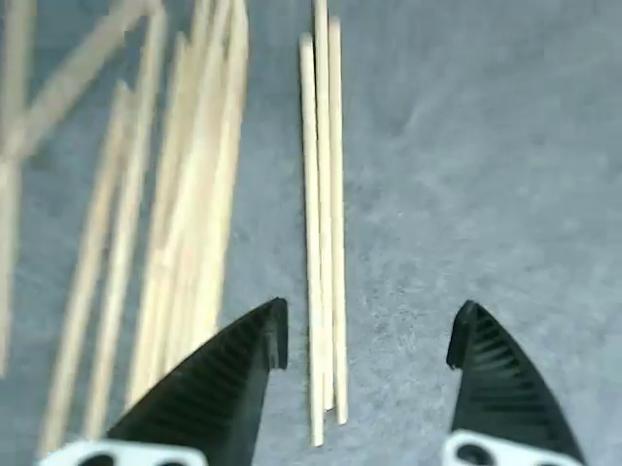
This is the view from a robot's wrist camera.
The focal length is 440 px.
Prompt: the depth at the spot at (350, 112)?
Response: 8.5 in

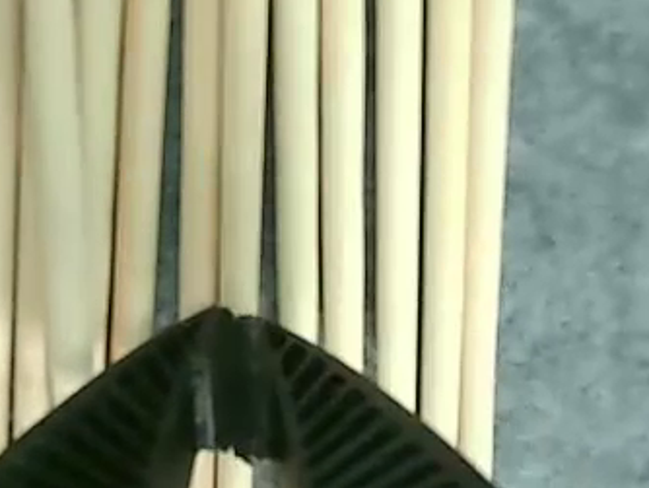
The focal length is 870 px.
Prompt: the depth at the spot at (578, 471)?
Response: 6.2 in

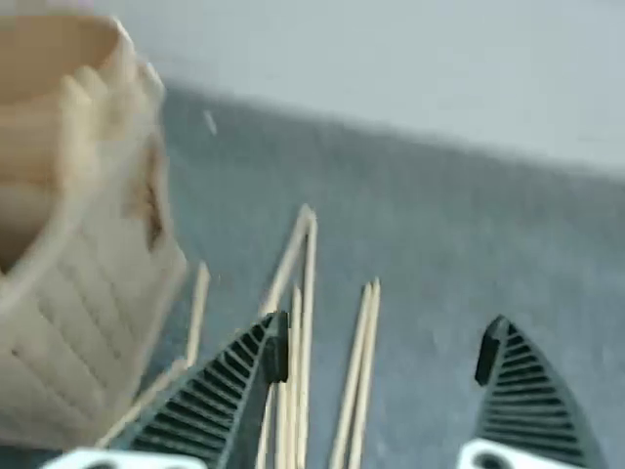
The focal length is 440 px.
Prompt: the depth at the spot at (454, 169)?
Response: 17.8 in

